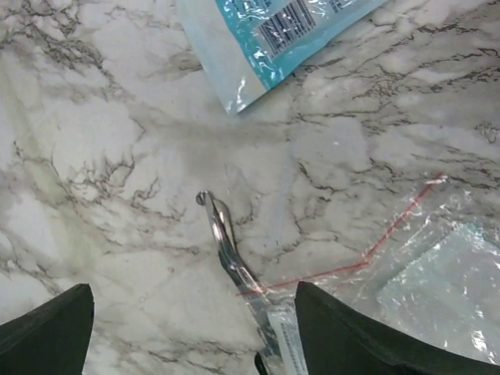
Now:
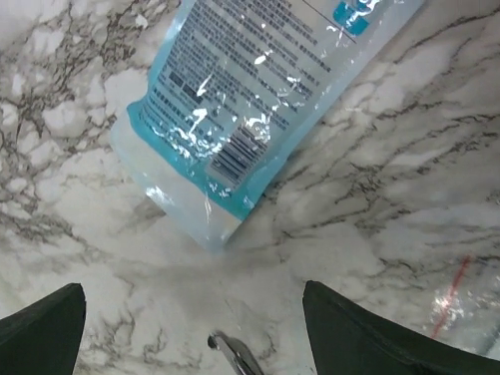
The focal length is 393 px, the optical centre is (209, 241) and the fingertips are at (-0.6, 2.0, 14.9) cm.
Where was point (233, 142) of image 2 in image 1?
[287, 10]
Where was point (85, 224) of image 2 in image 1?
[117, 60]
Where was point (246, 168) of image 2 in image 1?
[289, 39]
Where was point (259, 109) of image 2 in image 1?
out of view
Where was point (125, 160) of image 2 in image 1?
[180, 3]
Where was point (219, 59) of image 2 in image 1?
out of view
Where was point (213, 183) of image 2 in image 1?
[255, 46]
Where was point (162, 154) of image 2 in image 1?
[217, 1]
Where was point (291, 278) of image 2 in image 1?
[289, 158]
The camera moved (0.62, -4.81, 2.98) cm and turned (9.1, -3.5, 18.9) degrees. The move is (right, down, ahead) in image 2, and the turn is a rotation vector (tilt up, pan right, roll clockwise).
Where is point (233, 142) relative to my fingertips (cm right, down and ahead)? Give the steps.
Same point in image 1: (287, 10)
Lens distortion: small
Corrected for the turn = (287, 10) rotated by (-9.1, 3.5, -18.9) degrees = (241, 70)
Disparity in y = 70 - 142 = -72 px
Pixels from centre = 70 - 241 = -171 px
Depth = (focal length * move down - pixels from centre * move ahead) / disparity = (393 * (-4.81) - (-171) * 2.98) / (-72) = (-1890.33 - (-509.58)) / (-72) = -1380.75 / (-72) = 19.2 cm
Right of the camera = (x - centre x) * depth / focal length = (233 - 209) * 19.2 / 393 = 1.2 cm
Down from the camera = (y - centre y) * depth / focal length = (142 - 241) * 19.2 / 393 = -4.8 cm
Offset = (right, down, depth) - fingertips = (1.2, -4.8, 19.2) - (-0.6, 2.0, 14.9) = (1.8, -6.8, 4.3) cm
Between the fingers? no
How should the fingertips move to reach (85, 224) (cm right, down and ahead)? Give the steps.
Same point in image 1: (117, 60)
Lens distortion: small
Corrected for the turn = (117, 60) rotated by (-9.1, 3.5, -18.9) degrees = (105, 164)
Disparity in y = 164 - 224 = -60 px
Pixels from centre = 164 - 241 = -77 px
Depth = (focal length * move down - pixels from centre * move ahead) / disparity = (393 * (-4.81) - (-77) * 2.98) / (-60) = (-1890.33 - (-229.46)) / (-60) = -1660.87 / (-60) = 27.7 cm
Right of the camera = (x - centre x) * depth / focal length = (85 - 209) * 27.7 / 393 = -8.7 cm
Down from the camera = (y - centre y) * depth / focal length = (224 - 241) * 27.7 / 393 = -1.2 cm
Offset = (right, down, depth) - fingertips = (-8.7, -1.2, 27.7) - (-0.6, 2.0, 14.9) = (-8.1, -3.2, 12.8) cm
Between the fingers? no
